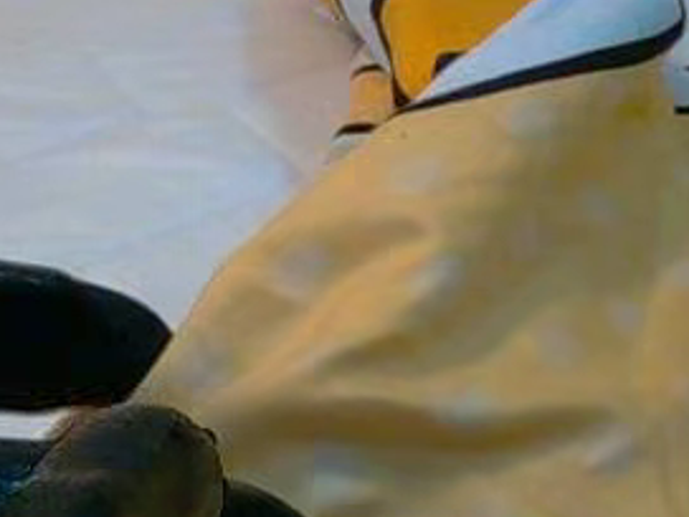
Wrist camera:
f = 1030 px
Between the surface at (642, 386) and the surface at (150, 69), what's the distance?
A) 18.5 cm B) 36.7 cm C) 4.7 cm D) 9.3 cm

B)

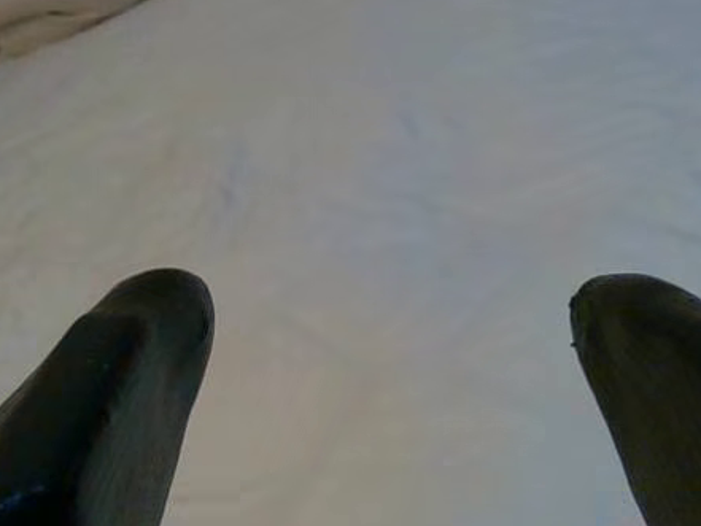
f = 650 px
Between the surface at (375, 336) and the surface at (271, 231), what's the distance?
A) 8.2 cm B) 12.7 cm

B)

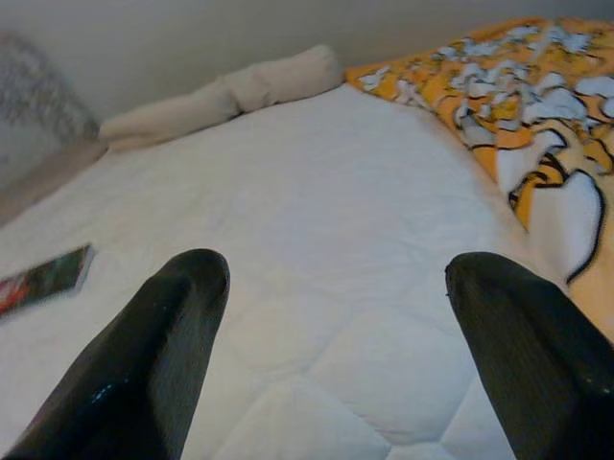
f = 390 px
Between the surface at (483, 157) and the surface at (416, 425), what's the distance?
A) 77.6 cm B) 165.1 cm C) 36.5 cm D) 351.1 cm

C)

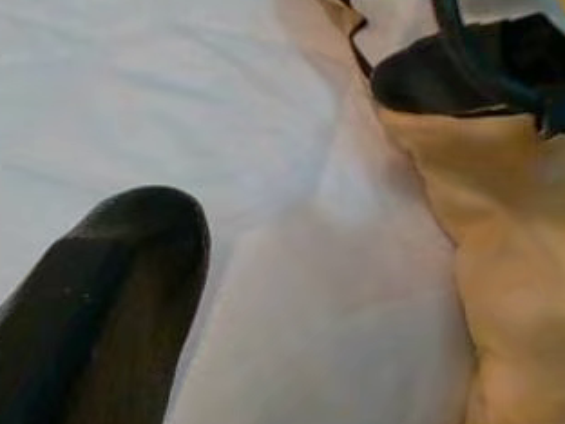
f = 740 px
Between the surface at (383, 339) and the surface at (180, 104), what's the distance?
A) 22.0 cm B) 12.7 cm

B)

